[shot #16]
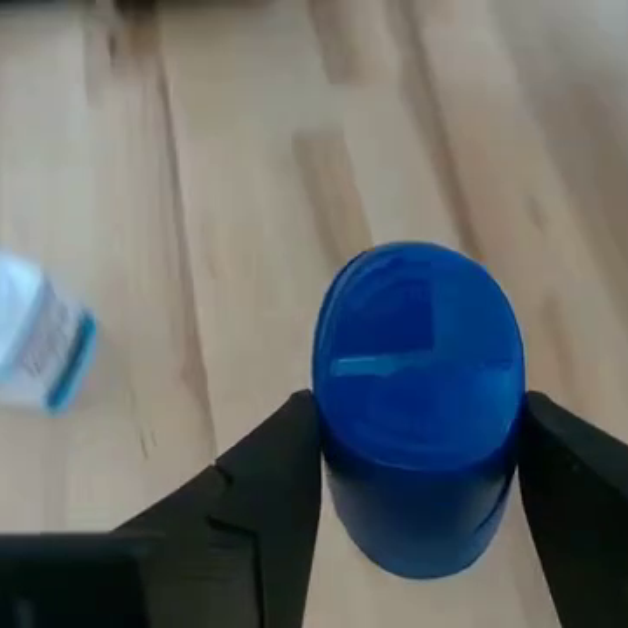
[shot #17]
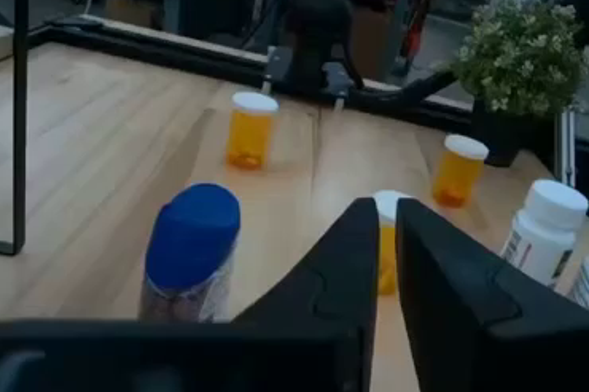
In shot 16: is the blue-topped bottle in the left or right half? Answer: Right.
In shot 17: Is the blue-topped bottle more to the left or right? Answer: Left.
